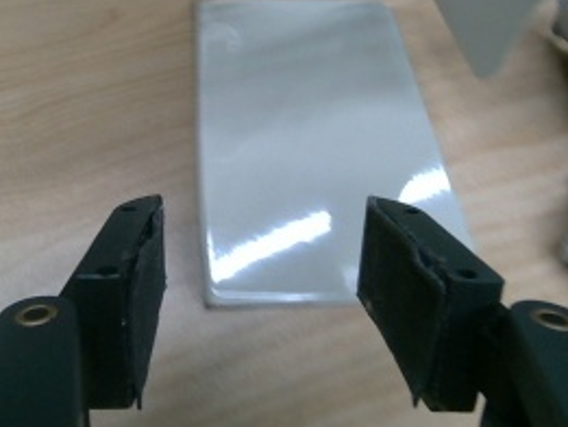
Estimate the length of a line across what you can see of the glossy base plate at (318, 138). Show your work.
Real span ≈ 8.5 cm
Edges: (199, 154), (436, 146)
Span in the image = √((436 − 199)² + (154 − 146)²) = 237 px
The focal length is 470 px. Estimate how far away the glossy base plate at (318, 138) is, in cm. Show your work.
Depth = focal length × real span ÷ span in the image = 470 × 8.5 ÷ 237 = 16.9 cm
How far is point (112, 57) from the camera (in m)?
0.18
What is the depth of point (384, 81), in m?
0.18
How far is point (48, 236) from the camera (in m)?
0.14
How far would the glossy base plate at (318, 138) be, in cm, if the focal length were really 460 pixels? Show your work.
Depth = focal length × real span ÷ span in the image = 460 × 8.5 ÷ 237 = 16.5 cm
